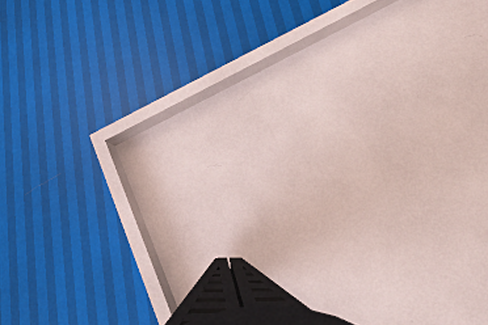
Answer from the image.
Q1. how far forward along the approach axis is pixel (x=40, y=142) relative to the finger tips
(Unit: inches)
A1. 1.7 inches.

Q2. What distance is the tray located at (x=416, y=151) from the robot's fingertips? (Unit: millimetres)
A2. 86 millimetres.

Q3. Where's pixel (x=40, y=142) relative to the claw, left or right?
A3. Left.

